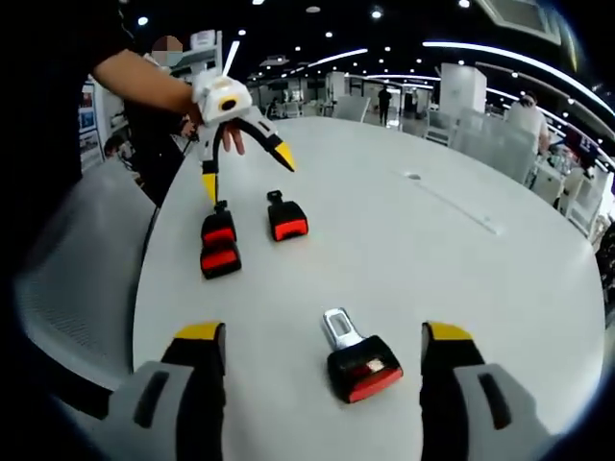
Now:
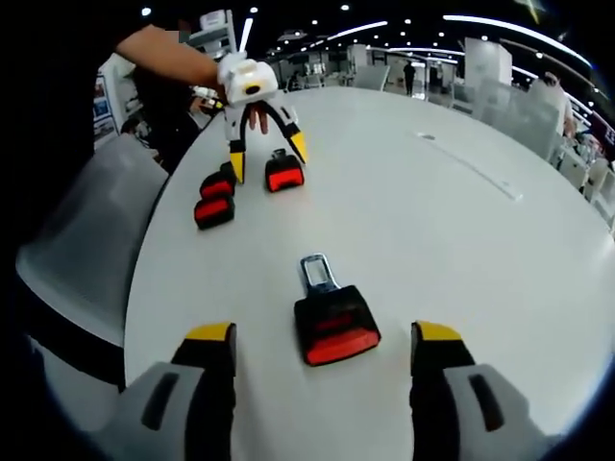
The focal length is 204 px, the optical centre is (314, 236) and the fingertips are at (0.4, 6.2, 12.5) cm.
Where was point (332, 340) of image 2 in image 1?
[365, 380]
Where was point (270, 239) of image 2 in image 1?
[284, 292]
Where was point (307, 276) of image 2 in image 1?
[331, 328]
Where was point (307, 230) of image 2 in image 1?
[319, 282]
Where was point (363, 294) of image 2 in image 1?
[384, 341]
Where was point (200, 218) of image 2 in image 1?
[207, 269]
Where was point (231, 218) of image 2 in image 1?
[238, 268]
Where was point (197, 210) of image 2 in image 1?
[203, 260]
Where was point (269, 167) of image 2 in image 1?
[273, 216]
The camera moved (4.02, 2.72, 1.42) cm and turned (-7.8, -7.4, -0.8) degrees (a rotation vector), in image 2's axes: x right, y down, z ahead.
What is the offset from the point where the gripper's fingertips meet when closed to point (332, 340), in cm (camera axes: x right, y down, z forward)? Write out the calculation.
In image 1: (365, 380)
Lens distortion: too large to triangulate
Depth ≈ 10.5 cm
Right of the camera ≈ 1.0 cm
Down from the camera ≈ 5.9 cm
Offset = (right, down, depth) - fingertips = (1.0, 5.9, 10.5) - (0.4, 6.2, 12.5) = (0.6, -0.3, -2.0) cm
Would closing now pinch that exact spot? yes
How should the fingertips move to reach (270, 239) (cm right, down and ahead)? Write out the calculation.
In image 1: (284, 292)
Lens distortion: small
Corrected for the turn = (284, 292) rotated by (7.8, 7.4, 0.8) degrees = (310, 262)
Shift in x = 310 - 270 = 40 px
Pixels from centre = 310 - 314 = -4 px
Depth = (focal length × move right - pixels from centre × move ahead) / shift = (204 × 4.02 - (-4) × 1.42) / 40 = (820.08 - (-5.68)) / 40 = 825.76 / 40 = 20.6 cm
Right of the camera = (x - centre x) × depth / focal length = (270 - 314) × 20.6 / 204 = -4.4 cm
Down from the camera = (y - centre y) × depth / focal length = (239 - 236) × 20.6 / 204 = 0.3 cm
Offset = (right, down, depth) - fingertips = (-4.4, 0.3, 20.6) - (0.4, 6.2, 12.5) = (-4.8, -5.9, 8.1) cm
Would closing now pinch that exact spot? no
